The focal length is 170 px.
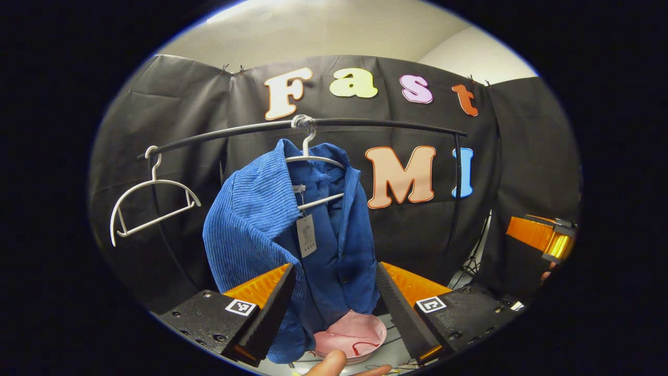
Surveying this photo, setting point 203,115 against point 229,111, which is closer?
point 203,115

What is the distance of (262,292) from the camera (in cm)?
8.5

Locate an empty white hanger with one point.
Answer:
(152,201)

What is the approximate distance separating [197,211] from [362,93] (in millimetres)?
986

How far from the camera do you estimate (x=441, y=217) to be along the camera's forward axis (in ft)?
2.285

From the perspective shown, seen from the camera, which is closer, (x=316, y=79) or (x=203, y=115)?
(x=203, y=115)

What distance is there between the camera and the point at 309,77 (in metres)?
0.680

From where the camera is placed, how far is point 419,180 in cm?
69.3

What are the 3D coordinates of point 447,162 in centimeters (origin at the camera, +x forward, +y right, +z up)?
(68.8, 57.2, 15.3)

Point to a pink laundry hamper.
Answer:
(349, 339)

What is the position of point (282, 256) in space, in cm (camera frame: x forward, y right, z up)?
(14.0, -4.8, -7.1)

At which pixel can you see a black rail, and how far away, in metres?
(366,122), 0.319 metres

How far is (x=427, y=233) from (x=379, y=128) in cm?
61.4

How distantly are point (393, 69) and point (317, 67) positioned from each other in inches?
16.96

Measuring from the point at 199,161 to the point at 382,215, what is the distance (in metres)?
0.874

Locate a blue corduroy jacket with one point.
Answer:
(272, 230)

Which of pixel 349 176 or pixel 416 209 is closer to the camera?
pixel 349 176

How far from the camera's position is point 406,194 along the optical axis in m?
0.701

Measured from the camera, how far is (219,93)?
0.612m

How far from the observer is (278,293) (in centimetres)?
8.9

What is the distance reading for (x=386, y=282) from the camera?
0.338 feet
